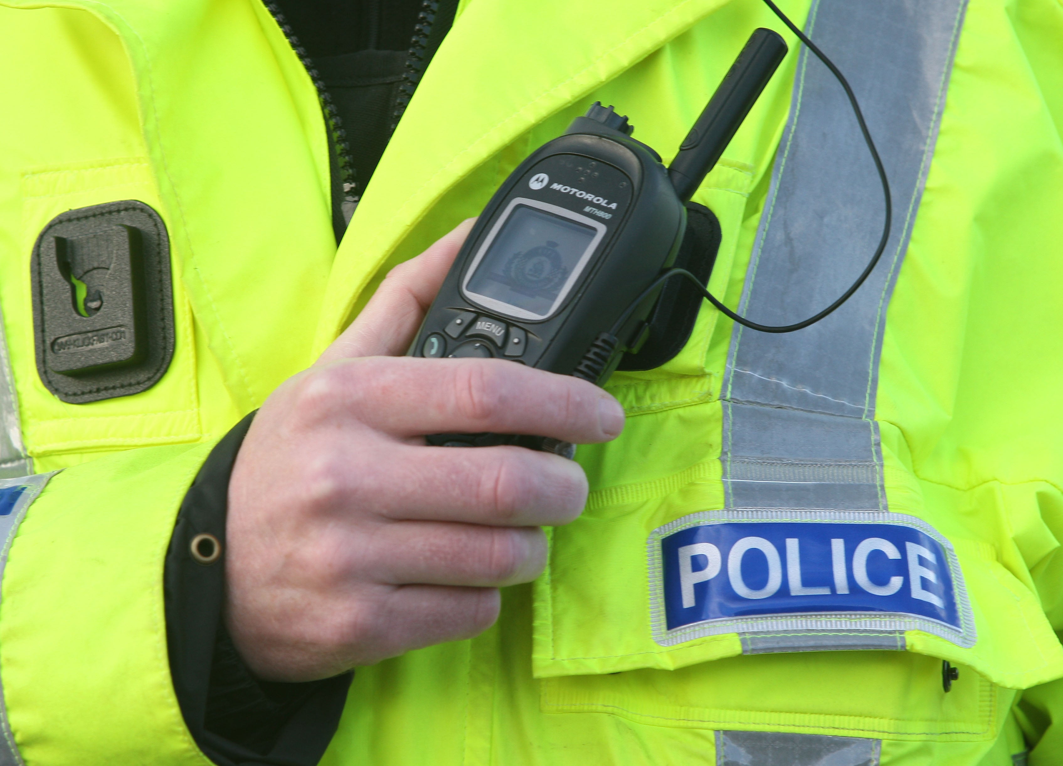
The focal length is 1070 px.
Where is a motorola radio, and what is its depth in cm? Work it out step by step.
Pixel: (582, 242)
Endpoints: (428, 440), (773, 32)
Span in the image = sqrt((773 - 428)^2 + (440 - 32)^2) = 534 px
Physical span ≈ 16.5 cm
Depth = focal length * physical span / span in the image = 1070 * 16.5 / 534 = 33.1 cm
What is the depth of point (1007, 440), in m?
0.38
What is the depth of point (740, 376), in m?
0.35
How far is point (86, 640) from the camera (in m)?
0.31
